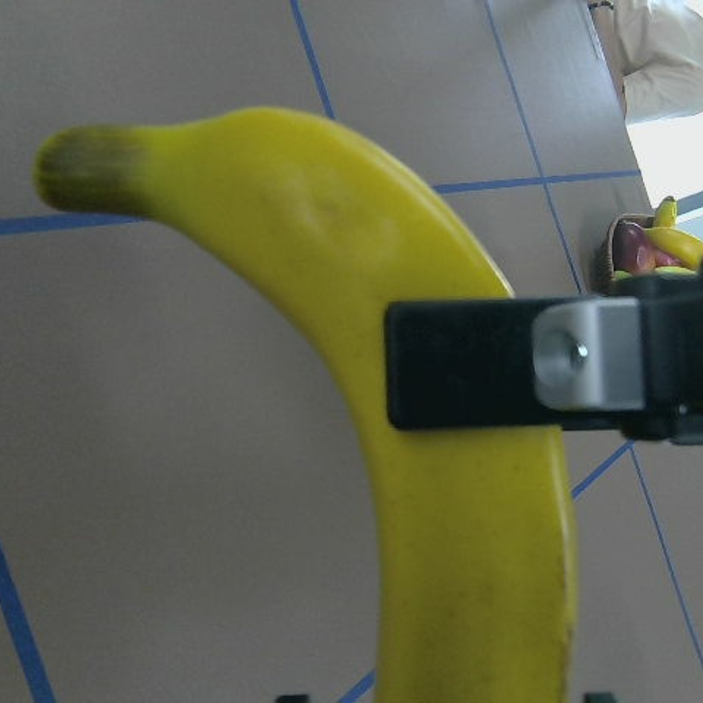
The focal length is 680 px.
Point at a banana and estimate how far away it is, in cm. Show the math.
Position in the image: (300, 204)
Endpoints: (196, 122), (566, 678)
Size in pixels = sqrt((566 - 196)^2 + (678 - 122)^2) = 668 px
Actual size ≈ 12.4 cm
Depth = focal length * actual size / size in pixels = 680 * 12.4 / 668 = 12.6 cm
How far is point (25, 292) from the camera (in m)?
0.42
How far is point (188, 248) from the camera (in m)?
0.51
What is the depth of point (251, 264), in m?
0.12
